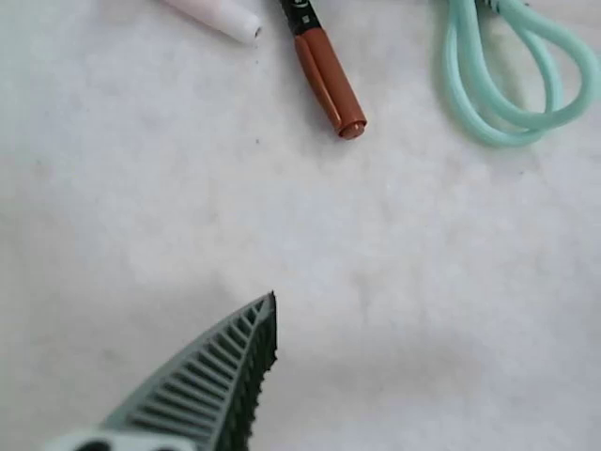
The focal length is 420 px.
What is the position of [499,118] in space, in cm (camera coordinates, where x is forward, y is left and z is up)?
(18.0, -8.4, 4.7)

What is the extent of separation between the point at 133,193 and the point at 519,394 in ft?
0.559

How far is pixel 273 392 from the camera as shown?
15.8 centimetres

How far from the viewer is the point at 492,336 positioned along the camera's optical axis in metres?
0.165

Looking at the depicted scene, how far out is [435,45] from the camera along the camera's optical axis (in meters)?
0.183

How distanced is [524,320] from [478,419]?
4.1 cm

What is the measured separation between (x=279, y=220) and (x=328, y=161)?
3.1 centimetres

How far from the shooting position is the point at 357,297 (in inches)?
6.53

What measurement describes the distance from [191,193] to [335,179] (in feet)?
0.192

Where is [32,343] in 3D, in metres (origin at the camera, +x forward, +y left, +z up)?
(0.166, 0.105, -0.044)

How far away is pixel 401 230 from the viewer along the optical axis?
0.171m

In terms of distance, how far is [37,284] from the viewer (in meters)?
0.170

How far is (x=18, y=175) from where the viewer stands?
0.179 metres

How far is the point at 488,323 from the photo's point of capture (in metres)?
0.166

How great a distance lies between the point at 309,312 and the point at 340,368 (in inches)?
0.97

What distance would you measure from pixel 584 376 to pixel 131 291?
178 mm

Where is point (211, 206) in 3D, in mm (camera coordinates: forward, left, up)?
(170, 36, 9)

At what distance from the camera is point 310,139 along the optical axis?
172 mm
